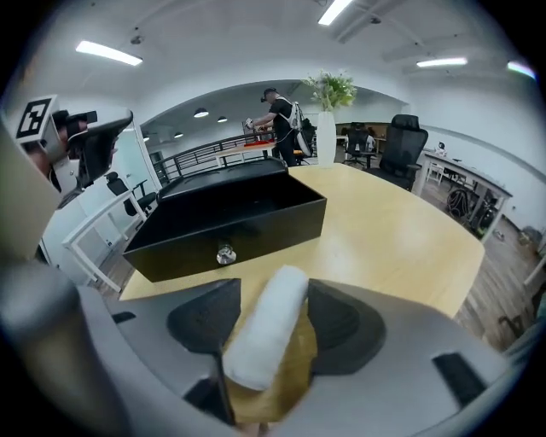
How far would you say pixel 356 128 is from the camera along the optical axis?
2.156 m

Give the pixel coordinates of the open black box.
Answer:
(255,224)

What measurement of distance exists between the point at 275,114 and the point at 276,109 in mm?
71

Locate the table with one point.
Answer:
[401, 235]

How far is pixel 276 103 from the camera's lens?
1408mm

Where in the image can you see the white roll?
(263, 334)

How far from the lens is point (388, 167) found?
1.182 m

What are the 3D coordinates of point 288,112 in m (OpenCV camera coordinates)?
(0.207, -1.428, 1.477)

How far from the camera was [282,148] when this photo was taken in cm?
184.3

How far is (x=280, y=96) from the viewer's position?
1.412 metres

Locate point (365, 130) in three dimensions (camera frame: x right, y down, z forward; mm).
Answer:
(1961, -1845, 2099)

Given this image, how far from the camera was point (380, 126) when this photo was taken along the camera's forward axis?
3585 millimetres

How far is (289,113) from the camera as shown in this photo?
1.493 metres

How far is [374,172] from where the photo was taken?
1.201 m
